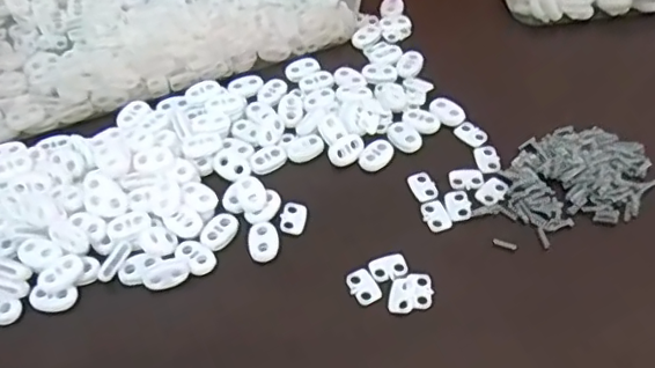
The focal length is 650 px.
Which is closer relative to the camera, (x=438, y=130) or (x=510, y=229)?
(x=510, y=229)

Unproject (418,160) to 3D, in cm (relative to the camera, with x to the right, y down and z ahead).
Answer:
(5.2, -1.4, 37.0)

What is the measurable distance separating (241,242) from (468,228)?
0.389 feet

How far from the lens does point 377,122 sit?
384 mm

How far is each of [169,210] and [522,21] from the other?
273 millimetres

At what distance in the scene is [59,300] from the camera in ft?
1.03

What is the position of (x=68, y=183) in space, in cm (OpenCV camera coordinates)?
(-14.0, 0.0, 35.1)

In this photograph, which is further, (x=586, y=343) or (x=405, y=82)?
(x=405, y=82)

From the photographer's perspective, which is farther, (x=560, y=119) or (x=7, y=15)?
(x=7, y=15)

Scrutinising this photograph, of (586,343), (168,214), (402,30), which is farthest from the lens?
(402,30)

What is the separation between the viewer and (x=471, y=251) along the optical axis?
33.0cm

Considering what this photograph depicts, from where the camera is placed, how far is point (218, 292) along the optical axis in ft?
1.05

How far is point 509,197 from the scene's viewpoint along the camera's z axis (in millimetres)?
350

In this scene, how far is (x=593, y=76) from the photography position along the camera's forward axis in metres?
0.42

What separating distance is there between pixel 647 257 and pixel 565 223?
0.140 ft

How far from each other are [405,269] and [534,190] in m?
0.09

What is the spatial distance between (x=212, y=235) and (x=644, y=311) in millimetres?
216

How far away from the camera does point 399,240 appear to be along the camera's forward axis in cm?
33.6

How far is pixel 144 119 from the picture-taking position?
38.0 centimetres

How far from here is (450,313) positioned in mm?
310

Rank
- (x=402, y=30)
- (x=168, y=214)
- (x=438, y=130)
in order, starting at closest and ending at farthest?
(x=168, y=214) → (x=438, y=130) → (x=402, y=30)

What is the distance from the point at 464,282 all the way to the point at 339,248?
6.5cm

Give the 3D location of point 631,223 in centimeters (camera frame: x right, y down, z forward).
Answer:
(16.0, 2.1, 34.0)
